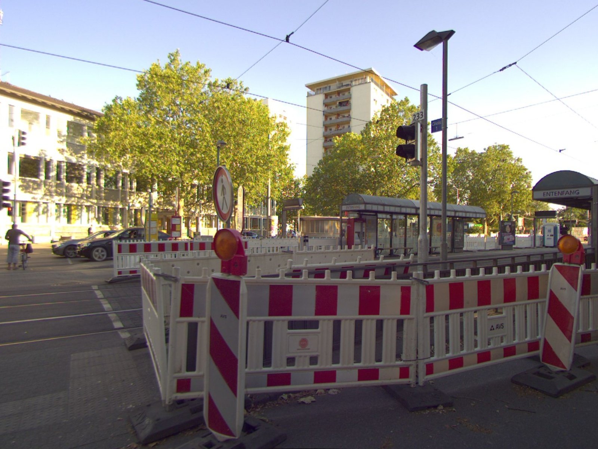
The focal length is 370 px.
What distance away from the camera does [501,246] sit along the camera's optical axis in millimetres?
28748

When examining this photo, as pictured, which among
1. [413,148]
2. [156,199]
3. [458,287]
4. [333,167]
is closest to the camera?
[458,287]

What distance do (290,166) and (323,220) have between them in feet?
25.6

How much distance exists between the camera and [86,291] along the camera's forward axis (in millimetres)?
8794

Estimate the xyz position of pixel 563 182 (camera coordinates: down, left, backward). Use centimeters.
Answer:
(-116, -772, -1057)

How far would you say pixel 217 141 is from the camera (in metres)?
13.5

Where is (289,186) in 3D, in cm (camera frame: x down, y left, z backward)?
(-714, 174, -7318)

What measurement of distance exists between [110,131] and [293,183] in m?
45.0

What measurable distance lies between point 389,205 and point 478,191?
57993 mm

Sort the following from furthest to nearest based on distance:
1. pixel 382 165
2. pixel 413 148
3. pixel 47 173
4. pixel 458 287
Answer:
pixel 382 165 → pixel 47 173 → pixel 413 148 → pixel 458 287

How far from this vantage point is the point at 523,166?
214 ft

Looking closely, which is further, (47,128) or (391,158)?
(391,158)

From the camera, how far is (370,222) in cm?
1937

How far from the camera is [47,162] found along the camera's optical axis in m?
33.3

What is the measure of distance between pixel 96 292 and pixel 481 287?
8.39 meters

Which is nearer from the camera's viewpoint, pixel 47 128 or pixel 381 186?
pixel 47 128

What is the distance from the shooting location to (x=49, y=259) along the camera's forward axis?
17.7m

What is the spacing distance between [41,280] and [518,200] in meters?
75.4

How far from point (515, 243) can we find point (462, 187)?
45.5m

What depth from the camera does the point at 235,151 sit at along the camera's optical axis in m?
36.1

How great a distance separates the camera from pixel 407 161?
17.6 ft

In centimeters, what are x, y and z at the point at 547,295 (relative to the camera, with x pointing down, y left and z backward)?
(73, -266, -387)

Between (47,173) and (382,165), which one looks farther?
(382,165)
